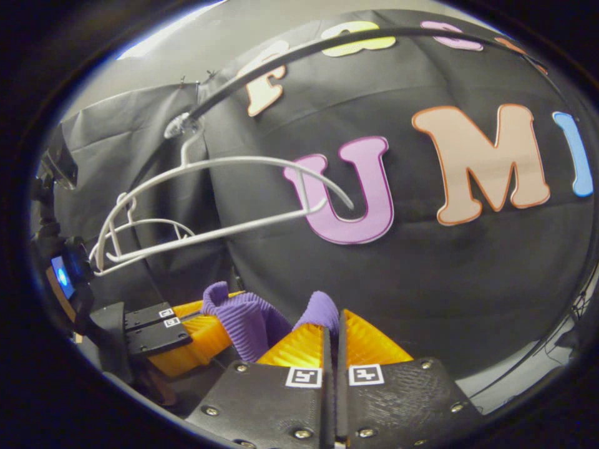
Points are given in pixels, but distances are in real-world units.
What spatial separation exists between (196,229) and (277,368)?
690 millimetres

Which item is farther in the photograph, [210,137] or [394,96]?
[210,137]

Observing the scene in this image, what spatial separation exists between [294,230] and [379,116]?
0.418 meters

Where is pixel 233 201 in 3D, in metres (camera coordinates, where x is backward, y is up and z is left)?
(-0.680, 0.093, 0.236)

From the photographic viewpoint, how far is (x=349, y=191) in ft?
1.562

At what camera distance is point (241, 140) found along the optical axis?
2.042ft

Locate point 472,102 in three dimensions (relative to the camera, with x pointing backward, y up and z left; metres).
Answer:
(-0.229, 0.322, -0.364)

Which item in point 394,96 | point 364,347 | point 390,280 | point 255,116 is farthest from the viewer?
point 255,116

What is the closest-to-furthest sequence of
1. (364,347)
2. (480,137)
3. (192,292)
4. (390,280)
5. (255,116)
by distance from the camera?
(364,347)
(480,137)
(390,280)
(255,116)
(192,292)

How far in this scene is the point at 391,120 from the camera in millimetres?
361

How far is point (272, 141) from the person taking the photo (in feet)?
1.837

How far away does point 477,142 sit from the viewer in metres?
0.254

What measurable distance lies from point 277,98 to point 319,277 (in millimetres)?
651

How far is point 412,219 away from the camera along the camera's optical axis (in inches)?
15.78

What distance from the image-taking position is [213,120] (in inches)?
26.19

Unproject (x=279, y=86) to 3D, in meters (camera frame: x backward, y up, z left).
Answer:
(-0.492, 0.493, 0.086)

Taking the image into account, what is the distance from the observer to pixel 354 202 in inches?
18.75

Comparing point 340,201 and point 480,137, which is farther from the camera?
point 340,201

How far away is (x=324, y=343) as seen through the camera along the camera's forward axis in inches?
3.44

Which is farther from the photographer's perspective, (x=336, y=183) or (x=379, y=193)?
(x=336, y=183)

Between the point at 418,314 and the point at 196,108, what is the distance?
0.702m

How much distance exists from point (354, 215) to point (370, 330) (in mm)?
410

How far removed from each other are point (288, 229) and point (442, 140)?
0.486m
